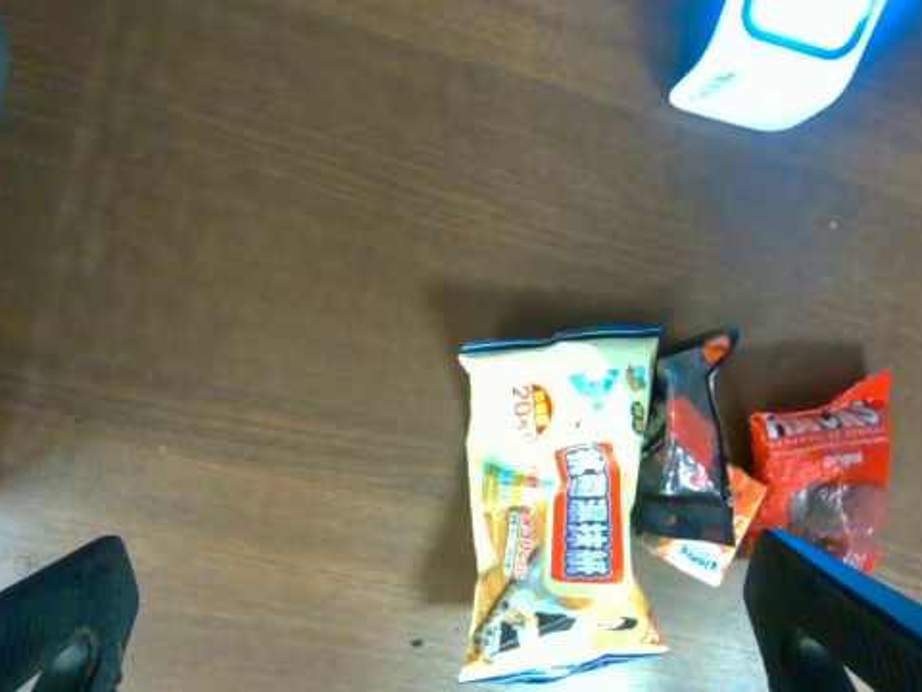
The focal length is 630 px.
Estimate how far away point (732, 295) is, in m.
0.423
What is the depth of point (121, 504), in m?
0.380
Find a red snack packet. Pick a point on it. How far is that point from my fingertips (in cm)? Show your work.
Where the fingertips would meet: at (440, 569), depth ≈ 9.5 cm
Red snack packet: at (821, 448), depth ≈ 40.0 cm
Forward = object depth - fingertip depth = 40.0 - 9.5 = 30.5 cm
Right of the fingertips ≈ 24.3 cm
Down from the fingertips ≈ 3.1 cm
Straight-line distance = sqrt(forward^2 + right^2 + down^2) = sqrt(30.5^2 + 24.3^2 + 3.1^2) = 39.1 cm
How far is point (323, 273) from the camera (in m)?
0.386
